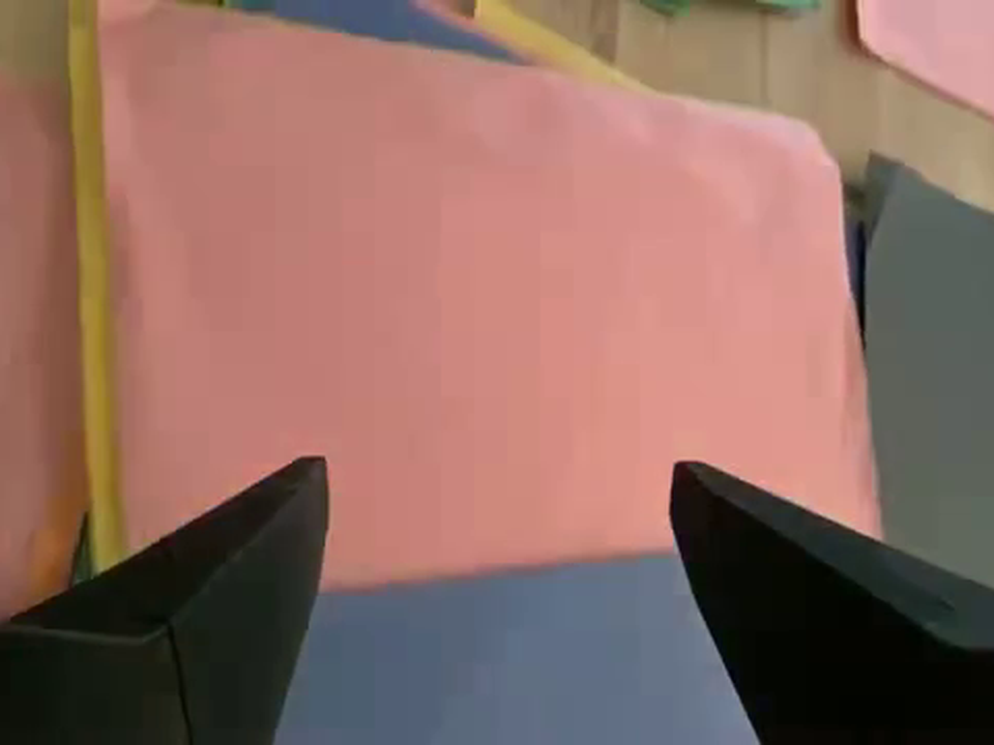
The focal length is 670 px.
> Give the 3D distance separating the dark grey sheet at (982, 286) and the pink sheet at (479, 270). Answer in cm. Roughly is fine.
Straight line: 32 centimetres.
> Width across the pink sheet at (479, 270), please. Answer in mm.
Just about 177 millimetres.
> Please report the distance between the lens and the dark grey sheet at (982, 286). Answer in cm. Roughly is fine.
Depth: 37 centimetres.
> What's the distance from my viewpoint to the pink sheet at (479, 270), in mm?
Roughly 234 millimetres from the viewpoint.
